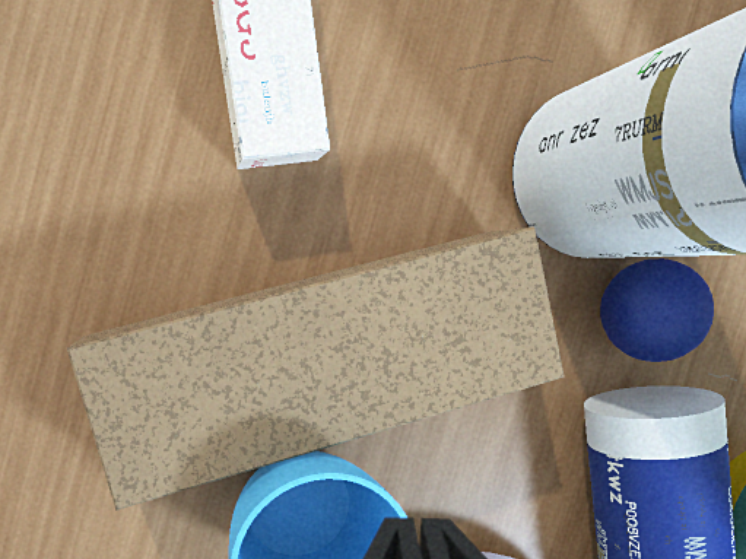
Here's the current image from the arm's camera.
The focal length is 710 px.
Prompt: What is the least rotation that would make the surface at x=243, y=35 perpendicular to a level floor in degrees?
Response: approximately 90°

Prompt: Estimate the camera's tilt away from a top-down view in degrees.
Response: approximately 15°

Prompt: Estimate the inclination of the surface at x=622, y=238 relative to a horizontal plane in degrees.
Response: approximately 90°

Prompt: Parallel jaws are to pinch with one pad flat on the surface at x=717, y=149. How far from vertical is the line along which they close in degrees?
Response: approximately 90°

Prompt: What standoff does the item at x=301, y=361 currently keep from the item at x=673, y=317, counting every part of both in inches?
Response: approximately 1.3 in

